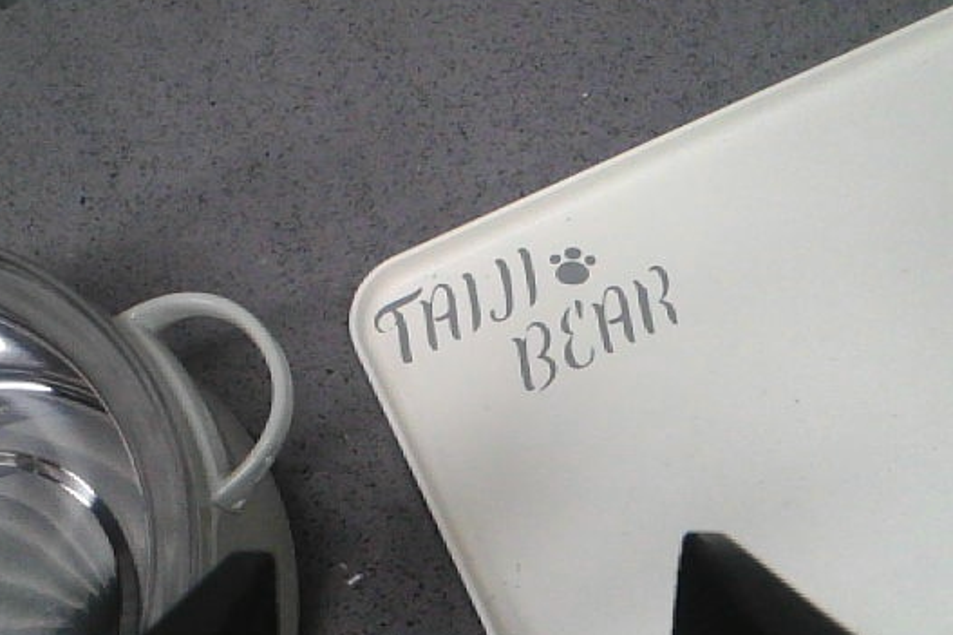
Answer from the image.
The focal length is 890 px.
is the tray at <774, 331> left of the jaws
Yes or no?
No
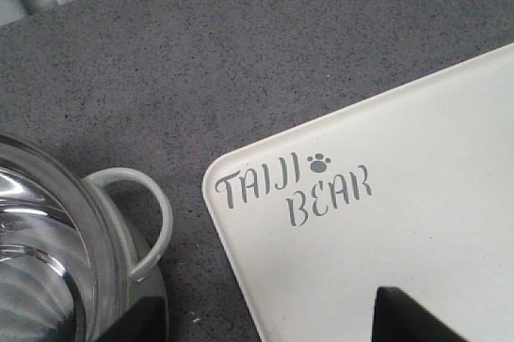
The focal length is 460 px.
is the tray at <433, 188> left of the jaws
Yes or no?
No
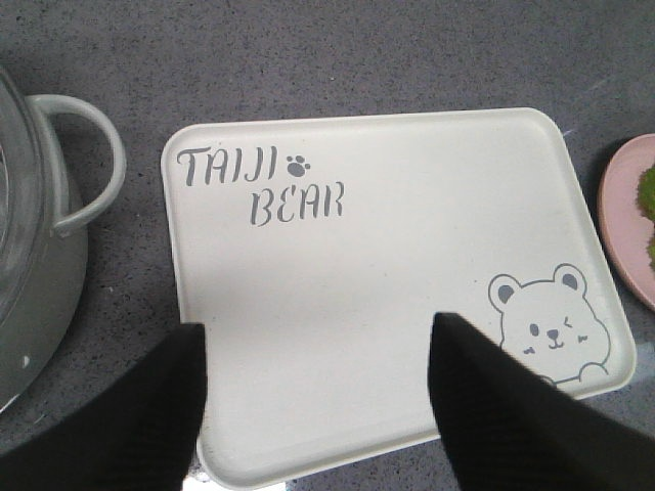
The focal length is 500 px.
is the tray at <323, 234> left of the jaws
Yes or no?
No
